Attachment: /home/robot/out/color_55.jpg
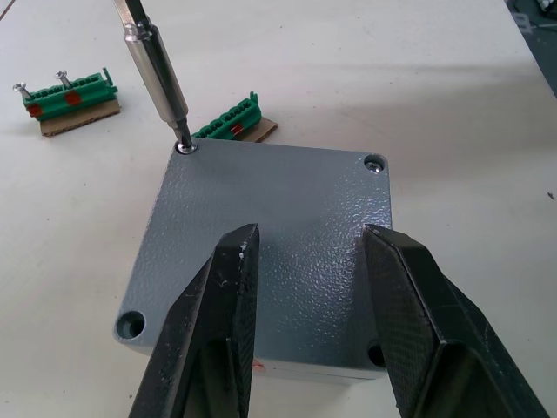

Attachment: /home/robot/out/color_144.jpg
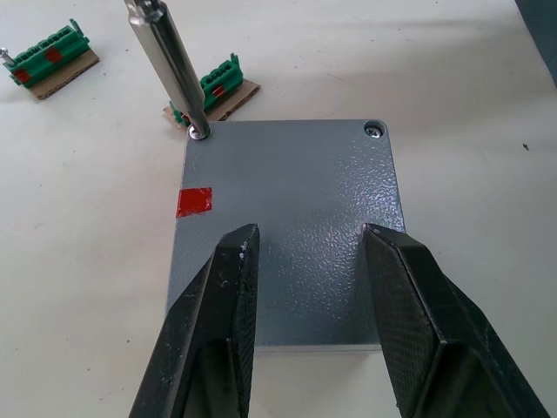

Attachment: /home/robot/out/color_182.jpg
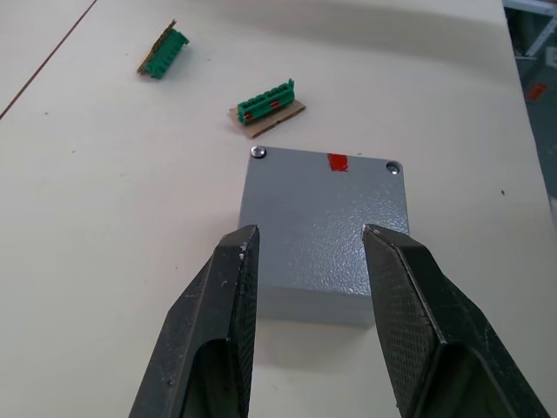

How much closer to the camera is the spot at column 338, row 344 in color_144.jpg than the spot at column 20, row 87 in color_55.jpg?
8.6 centimeters
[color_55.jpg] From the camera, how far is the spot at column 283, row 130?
approx. 18.9 centimeters
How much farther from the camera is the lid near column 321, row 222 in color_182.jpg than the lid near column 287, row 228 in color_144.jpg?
4.9 centimeters
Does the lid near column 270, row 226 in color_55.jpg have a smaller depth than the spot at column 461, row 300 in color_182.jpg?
no
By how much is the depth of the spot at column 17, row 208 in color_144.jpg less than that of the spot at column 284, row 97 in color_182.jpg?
7.6 centimeters
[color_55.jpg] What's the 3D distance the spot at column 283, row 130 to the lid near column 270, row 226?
approx. 9.6 centimeters
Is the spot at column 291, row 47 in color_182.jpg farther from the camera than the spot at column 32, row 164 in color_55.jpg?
yes
